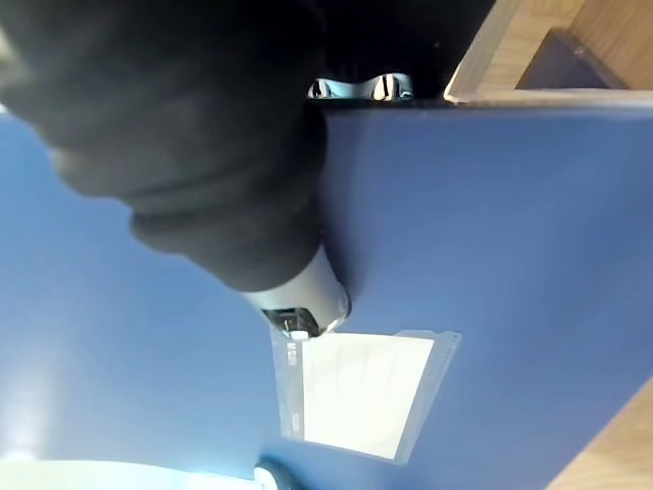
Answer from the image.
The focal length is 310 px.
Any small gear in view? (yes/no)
No
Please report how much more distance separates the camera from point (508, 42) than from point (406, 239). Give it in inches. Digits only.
16.8
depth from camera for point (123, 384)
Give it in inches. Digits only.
5.8
